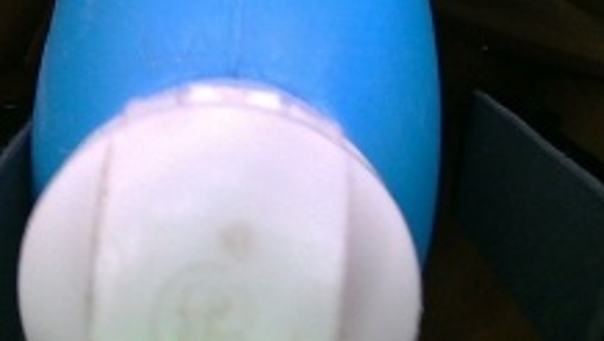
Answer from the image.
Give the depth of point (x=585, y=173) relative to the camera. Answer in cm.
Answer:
8.2
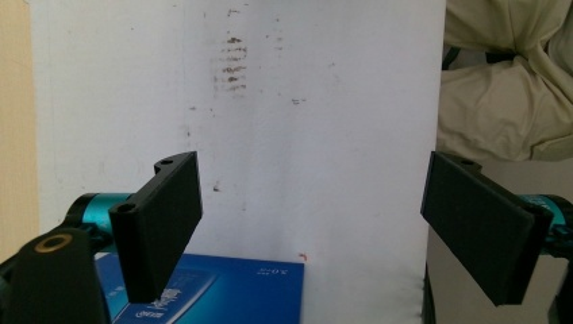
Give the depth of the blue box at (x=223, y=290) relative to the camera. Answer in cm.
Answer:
29.8
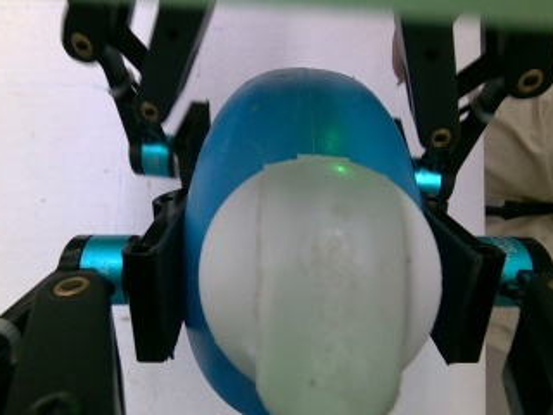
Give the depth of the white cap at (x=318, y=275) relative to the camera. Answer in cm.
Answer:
5.6
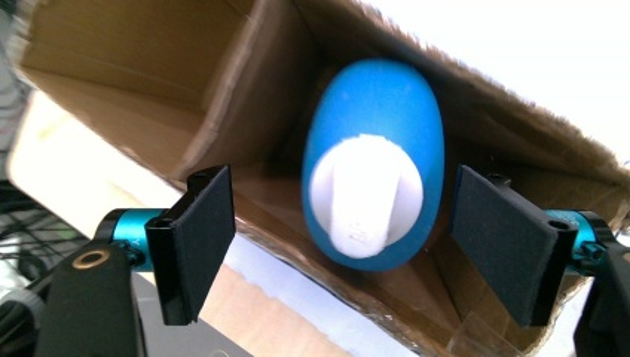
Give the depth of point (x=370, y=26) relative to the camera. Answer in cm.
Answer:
12.1
